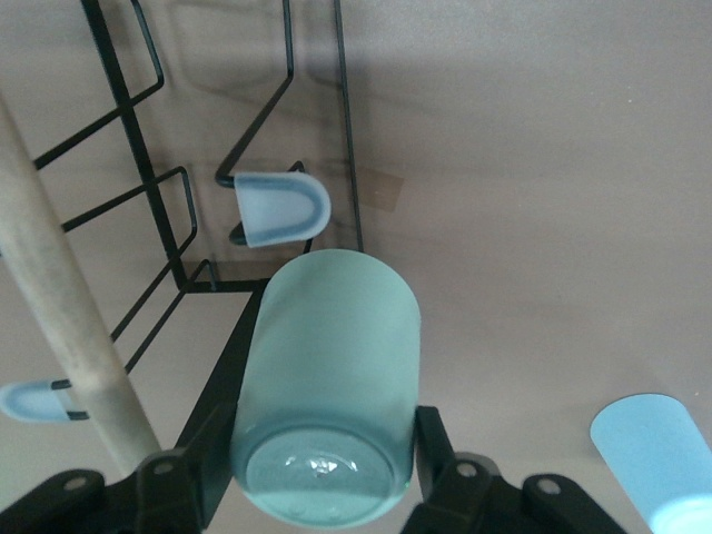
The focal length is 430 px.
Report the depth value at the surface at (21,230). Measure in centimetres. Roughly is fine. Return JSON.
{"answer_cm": 9}

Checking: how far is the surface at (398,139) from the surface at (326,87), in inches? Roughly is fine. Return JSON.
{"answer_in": 2}

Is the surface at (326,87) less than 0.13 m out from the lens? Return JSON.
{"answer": false}

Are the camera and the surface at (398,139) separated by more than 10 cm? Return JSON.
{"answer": true}

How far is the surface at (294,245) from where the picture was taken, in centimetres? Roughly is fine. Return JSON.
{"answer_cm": 29}

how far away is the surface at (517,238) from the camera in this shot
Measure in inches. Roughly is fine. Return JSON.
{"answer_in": 11}

